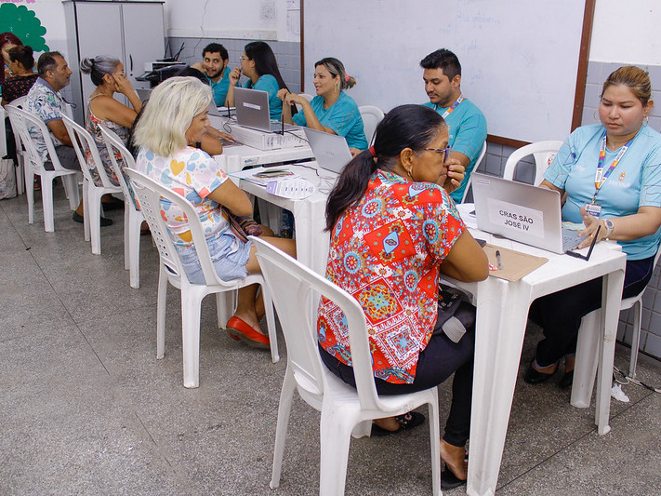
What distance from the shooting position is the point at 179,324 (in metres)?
3.03

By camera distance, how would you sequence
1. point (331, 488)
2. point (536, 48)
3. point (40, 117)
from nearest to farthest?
point (331, 488) → point (536, 48) → point (40, 117)

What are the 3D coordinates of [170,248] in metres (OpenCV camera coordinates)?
(-0.62, 0.00, 2.46)

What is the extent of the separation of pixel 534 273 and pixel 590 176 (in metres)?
0.77

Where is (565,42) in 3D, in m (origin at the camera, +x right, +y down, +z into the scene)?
(1.04, -0.91, 2.81)

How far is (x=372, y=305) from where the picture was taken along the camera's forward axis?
1611mm

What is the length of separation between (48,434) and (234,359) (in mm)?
785

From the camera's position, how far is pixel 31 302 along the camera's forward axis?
3.27m

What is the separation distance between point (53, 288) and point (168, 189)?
1.60m

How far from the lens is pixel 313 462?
2.05 meters

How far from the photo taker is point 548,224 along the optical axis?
1858 millimetres

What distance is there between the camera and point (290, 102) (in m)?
4.27

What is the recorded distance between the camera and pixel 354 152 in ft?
10.8

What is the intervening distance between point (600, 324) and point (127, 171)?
184 cm

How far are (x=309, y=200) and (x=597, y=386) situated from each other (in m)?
1.24

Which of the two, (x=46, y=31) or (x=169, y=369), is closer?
(x=169, y=369)

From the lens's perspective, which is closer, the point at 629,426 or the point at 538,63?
the point at 629,426

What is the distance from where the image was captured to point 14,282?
11.6 ft

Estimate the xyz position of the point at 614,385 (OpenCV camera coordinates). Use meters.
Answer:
(1.10, 0.53, 2.45)

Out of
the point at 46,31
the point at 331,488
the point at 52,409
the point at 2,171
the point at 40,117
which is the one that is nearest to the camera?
the point at 331,488

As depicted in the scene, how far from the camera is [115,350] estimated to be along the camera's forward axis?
2.79m

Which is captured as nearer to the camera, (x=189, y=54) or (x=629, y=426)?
(x=629, y=426)

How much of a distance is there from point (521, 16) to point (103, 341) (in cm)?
245
